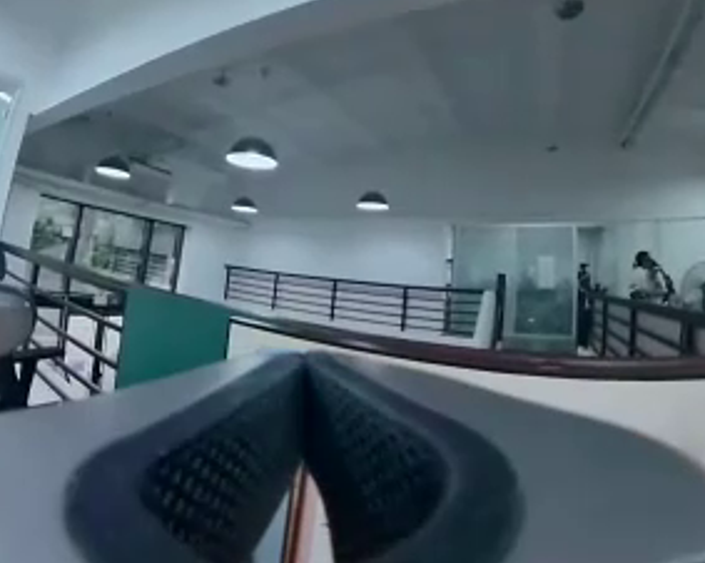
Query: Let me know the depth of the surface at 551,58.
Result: 3.22m
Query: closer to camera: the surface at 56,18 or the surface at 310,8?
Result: the surface at 310,8
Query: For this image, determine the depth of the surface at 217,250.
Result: 6.89m
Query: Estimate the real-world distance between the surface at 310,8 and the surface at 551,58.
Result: 3.27m
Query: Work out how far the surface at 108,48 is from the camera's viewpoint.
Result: 1.85m
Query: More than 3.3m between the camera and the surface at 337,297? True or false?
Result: true
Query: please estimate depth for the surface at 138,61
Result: 1.64m
